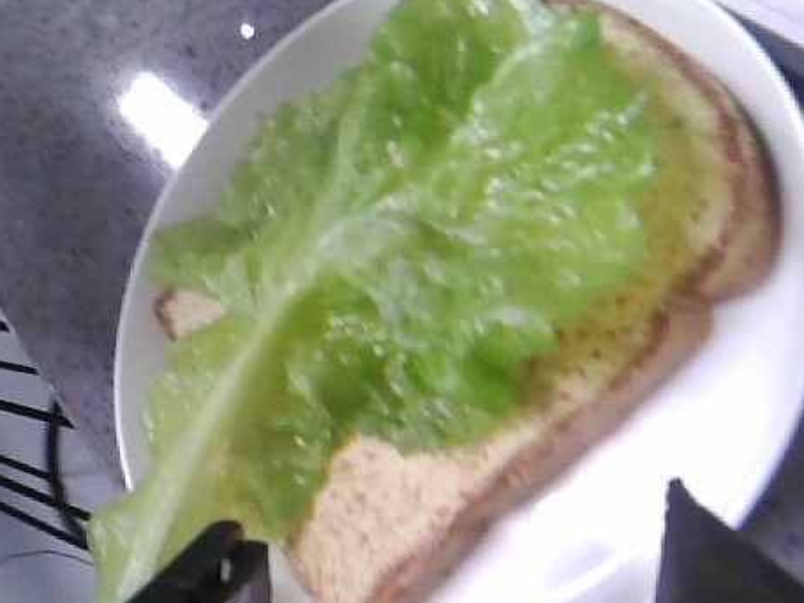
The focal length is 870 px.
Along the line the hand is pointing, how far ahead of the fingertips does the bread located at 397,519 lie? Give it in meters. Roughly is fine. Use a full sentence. Depth-wise, along the approach, the bread located at 397,519 lies in front of the fingers by 0.06 m.
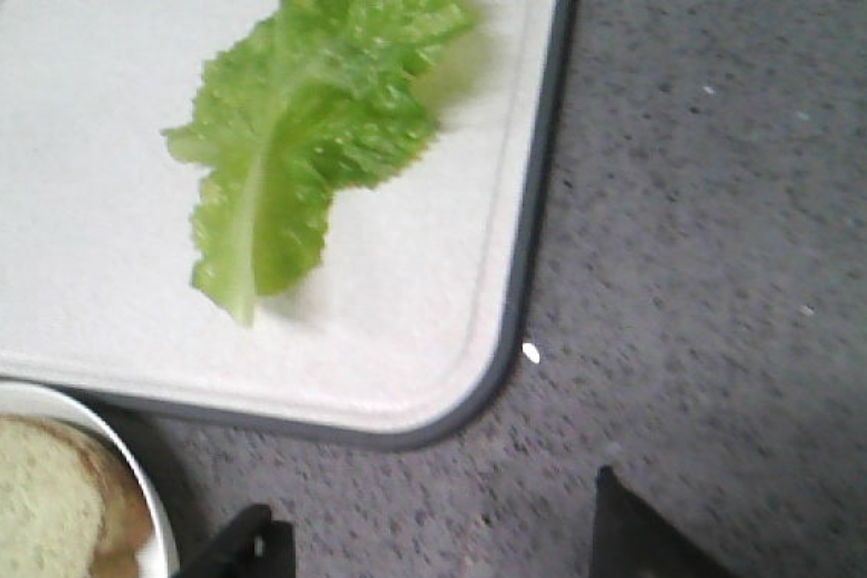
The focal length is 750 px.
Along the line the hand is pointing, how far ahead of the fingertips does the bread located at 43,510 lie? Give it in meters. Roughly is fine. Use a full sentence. Depth-wise, along the approach, the bread located at 43,510 lies in front of the fingers by 0.12 m.
